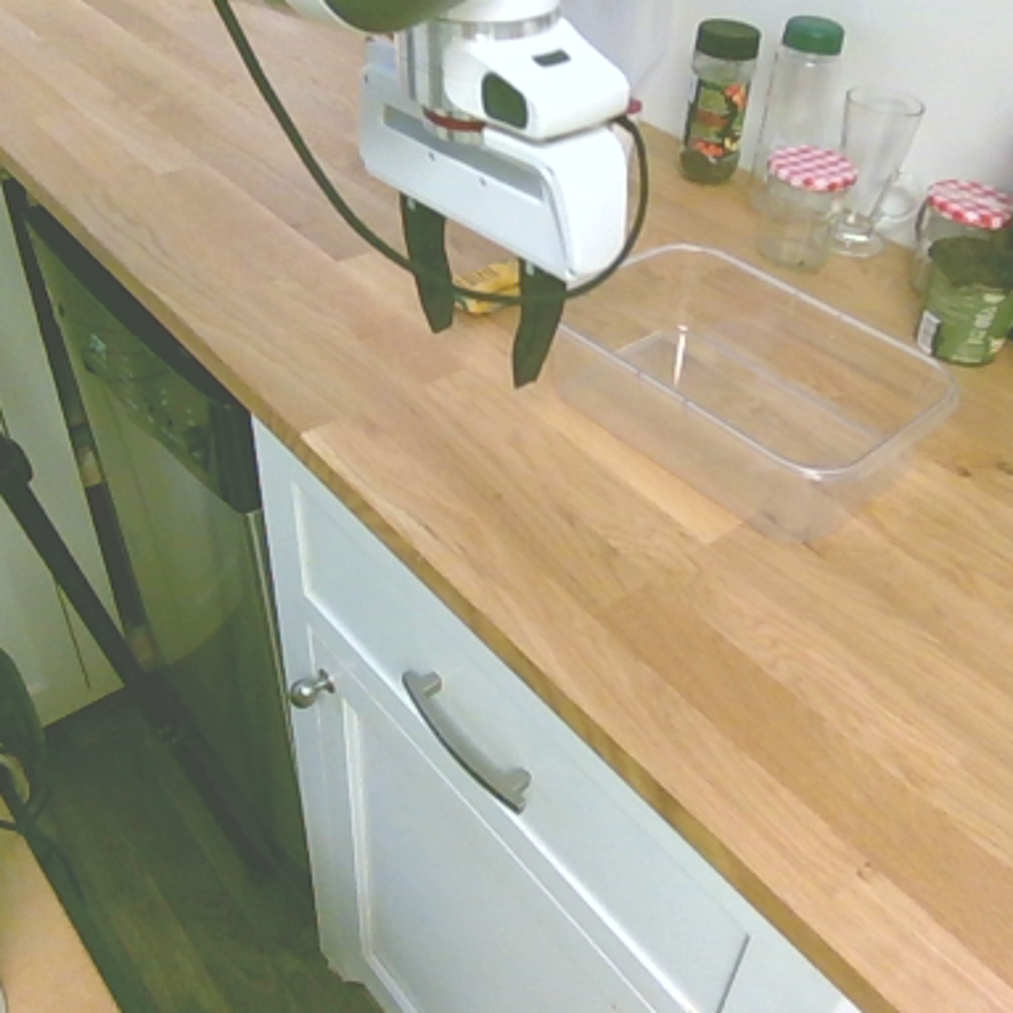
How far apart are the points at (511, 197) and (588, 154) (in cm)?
5.8
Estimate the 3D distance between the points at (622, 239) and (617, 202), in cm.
2.2
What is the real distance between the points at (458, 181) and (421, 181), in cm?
3.6
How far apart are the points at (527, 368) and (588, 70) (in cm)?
18.4
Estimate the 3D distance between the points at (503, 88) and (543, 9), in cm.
4.9
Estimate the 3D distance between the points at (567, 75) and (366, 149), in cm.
18.0
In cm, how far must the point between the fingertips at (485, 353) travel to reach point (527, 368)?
5.3
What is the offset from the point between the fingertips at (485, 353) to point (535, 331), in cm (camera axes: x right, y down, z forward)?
3.6, -0.8, -6.0
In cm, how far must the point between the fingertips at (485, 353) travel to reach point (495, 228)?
11.2
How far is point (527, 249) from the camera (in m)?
0.57
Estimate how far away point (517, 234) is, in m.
0.57
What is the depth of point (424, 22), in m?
0.45
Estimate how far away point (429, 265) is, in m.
0.66
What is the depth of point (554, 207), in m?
0.54
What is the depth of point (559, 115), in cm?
50.1
